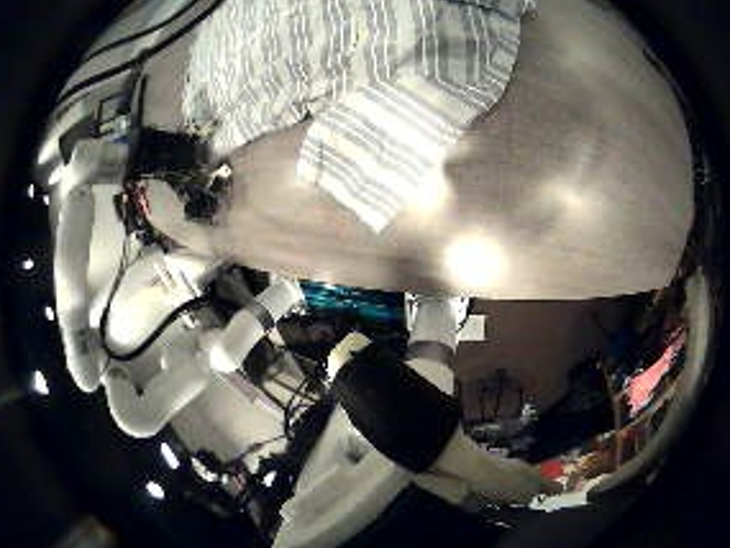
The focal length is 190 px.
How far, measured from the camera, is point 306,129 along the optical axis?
23.8cm

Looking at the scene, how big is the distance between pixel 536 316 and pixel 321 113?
5.135ft

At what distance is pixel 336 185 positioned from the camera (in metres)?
0.264

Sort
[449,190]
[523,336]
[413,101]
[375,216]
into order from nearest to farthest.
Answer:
[413,101] → [449,190] → [375,216] → [523,336]

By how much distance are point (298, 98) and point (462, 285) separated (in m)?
0.370

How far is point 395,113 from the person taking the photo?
17.9 centimetres

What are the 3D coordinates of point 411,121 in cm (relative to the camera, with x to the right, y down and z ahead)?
(5.2, -17.4, 17.9)

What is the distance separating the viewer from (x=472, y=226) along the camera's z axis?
23.2 cm

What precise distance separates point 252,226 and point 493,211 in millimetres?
464

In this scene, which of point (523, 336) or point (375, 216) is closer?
point (375, 216)

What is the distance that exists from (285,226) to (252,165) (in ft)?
0.462

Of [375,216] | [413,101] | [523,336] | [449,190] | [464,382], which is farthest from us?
[464,382]

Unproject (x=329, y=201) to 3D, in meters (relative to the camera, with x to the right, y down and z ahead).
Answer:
(-0.058, -0.116, 0.293)

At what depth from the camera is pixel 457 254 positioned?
26.2cm

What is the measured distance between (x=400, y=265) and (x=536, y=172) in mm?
233

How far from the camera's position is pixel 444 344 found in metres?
0.315

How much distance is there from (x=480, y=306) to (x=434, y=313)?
1.016 m

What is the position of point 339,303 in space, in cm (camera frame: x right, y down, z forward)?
(-7.5, 8.7, 56.5)

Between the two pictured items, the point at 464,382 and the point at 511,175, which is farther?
the point at 464,382

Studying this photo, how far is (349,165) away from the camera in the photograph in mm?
239

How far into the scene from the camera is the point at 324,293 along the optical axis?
1.862ft

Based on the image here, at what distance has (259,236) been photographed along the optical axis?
40.7cm

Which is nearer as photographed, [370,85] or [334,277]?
[370,85]
